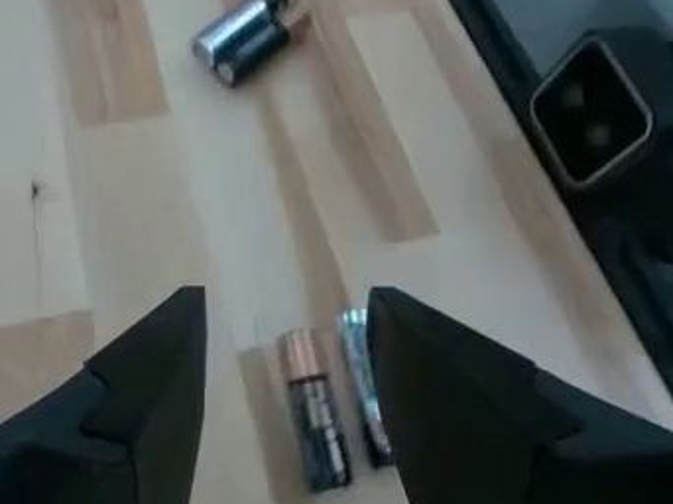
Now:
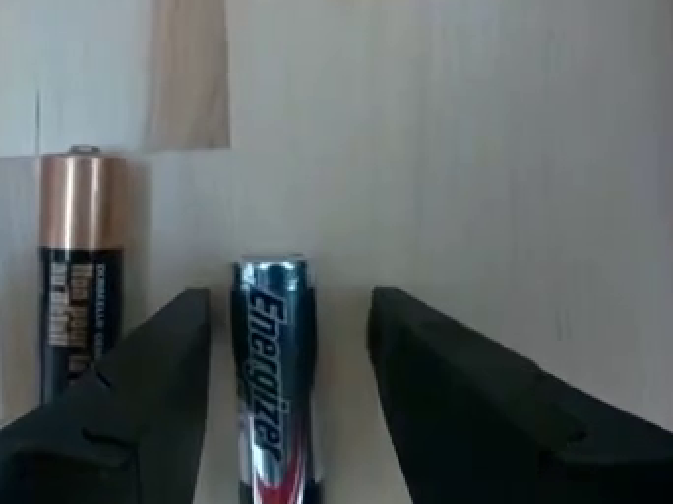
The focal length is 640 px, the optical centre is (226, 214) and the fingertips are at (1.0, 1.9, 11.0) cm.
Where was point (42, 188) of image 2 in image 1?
[280, 352]
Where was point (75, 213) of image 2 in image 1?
[303, 358]
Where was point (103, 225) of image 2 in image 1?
[316, 362]
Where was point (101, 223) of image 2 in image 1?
[316, 361]
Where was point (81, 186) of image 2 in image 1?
[302, 345]
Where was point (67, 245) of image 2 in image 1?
[305, 374]
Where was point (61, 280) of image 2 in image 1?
[311, 391]
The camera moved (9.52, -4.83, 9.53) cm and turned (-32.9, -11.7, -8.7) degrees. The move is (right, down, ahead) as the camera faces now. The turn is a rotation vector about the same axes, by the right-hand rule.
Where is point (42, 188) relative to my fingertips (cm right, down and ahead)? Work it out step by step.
In image 1: (280, 352)
Lens distortion: small
Corrected for the turn = (280, 352) rotated by (32.9, 11.7, 8.7) degrees = (431, -12)
Parallax in x = 431 - 42 = 389 px
Pixels from centre = 431 - 226 = 205 px
Depth = (focal length * move right - pixels from centre * move ahead) / parallax = (640 * 9.52 - 205 * 9.53) / 389 = (6092.8 - 1953.65) / 389 = 4139.15 / 389 = 10.6 cm
Right of the camera = (x - centre x) * depth / focal length = (42 - 226) * 10.6 / 640 = -3.0 cm
Down from the camera = (y - centre y) * depth / focal length = (188 - 214) * 10.6 / 640 = -0.4 cm
Offset = (right, down, depth) - fingertips = (-3.0, -0.4, 10.6) - (1.0, 1.9, 11.0) = (-4.0, -2.3, -0.4) cm
Is that point where the fingertips would close? no
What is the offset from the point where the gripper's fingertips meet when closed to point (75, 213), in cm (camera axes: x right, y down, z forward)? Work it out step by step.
In image 1: (303, 358)
Lens distortion: small
Corrected for the turn = (303, 358) rotated by (32.9, 11.7, 8.7) degrees = (454, -1)
Parallax in x = 454 - 75 = 379 px
Pixels from centre = 454 - 226 = 228 px
Depth = (focal length * move right - pixels from centre * move ahead) / parallax = (640 * 9.52 - 228 * 9.53) / 379 = (6092.8 - 2172.84) / 379 = 3919.96 / 379 = 10.3 cm
Right of the camera = (x - centre x) * depth / focal length = (75 - 226) * 10.3 / 640 = -2.4 cm
Down from the camera = (y - centre y) * depth / focal length = (213 - 214) * 10.3 / 640 = 0.0 cm
Offset = (right, down, depth) - fingertips = (-2.4, 0.0, 10.3) - (1.0, 1.9, 11.0) = (-3.4, -1.9, -0.7) cm
Is that point where the fingertips would close? no
